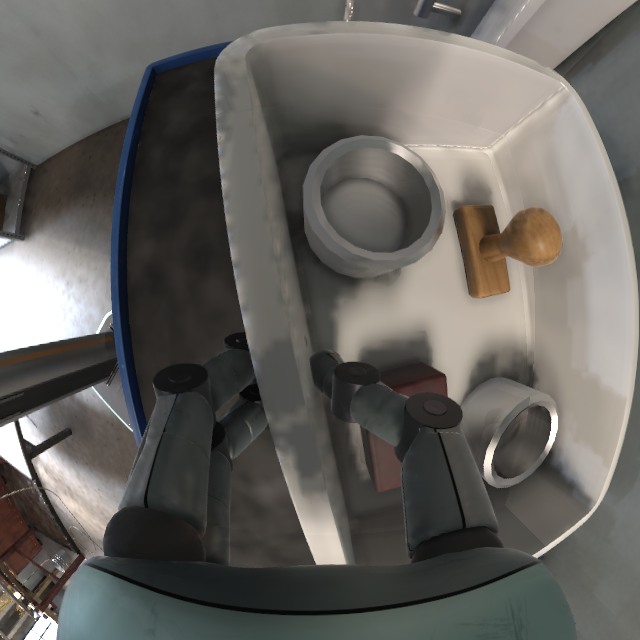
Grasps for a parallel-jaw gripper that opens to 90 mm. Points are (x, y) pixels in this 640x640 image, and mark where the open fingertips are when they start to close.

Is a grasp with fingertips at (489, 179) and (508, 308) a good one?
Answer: Yes

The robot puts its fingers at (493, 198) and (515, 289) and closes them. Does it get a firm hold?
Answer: Yes

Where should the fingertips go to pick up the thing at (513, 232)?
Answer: [[509, 184], [518, 305]]

